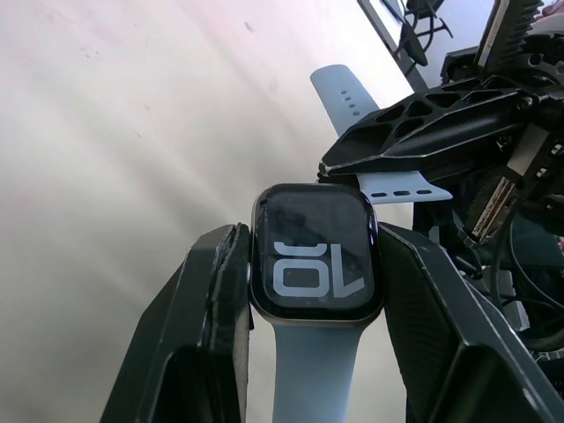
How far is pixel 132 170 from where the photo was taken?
0.140m

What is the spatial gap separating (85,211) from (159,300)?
0.240 feet

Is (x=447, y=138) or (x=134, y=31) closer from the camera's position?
(x=447, y=138)

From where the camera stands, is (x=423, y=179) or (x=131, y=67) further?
(x=131, y=67)

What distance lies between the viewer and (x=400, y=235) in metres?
0.086

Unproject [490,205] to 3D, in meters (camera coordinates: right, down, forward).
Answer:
(0.082, -0.002, 0.134)

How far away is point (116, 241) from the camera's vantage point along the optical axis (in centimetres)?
12.4

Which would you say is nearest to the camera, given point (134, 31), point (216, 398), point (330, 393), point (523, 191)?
point (216, 398)

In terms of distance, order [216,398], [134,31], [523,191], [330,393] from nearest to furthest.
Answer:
[216,398]
[330,393]
[523,191]
[134,31]

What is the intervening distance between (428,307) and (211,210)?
0.114 meters

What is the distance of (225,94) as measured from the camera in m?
0.204

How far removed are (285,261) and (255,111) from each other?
0.151m

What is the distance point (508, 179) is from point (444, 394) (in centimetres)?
9.3

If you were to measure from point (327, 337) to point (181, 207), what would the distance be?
0.295 feet

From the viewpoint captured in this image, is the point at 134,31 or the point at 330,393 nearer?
the point at 330,393

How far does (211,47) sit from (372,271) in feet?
0.601

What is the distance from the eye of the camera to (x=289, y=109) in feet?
0.811

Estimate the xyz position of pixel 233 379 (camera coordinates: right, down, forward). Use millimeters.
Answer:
(-8, 30, 62)

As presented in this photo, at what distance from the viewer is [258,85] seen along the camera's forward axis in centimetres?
23.3

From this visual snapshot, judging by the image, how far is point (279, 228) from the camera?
3.65 inches

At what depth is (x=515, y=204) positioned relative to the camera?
0.421 ft

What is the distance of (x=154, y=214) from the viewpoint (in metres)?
0.139

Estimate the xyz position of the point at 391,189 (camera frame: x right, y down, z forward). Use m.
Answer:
(0.032, -0.006, 0.100)
